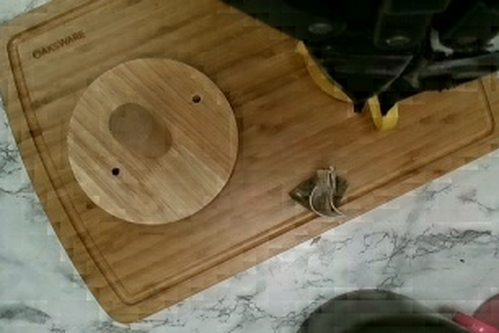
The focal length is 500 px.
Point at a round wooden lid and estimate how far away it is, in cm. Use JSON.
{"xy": [152, 139], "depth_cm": 37.4}
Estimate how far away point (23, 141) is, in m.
0.453
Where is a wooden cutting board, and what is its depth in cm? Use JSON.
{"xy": [144, 265], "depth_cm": 44.1}
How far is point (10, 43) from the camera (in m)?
0.460
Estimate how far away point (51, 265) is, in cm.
45.7
